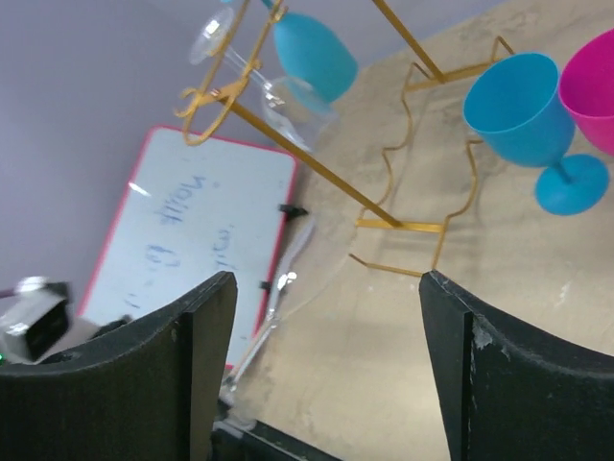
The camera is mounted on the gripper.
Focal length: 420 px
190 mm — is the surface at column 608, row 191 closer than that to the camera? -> No
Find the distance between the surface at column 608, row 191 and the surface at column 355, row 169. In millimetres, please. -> ~406 mm
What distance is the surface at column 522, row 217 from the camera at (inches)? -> ~18.4 in
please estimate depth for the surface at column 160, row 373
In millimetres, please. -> ~86 mm
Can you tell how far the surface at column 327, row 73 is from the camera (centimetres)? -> ~50.1 cm
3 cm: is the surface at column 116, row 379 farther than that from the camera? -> Yes
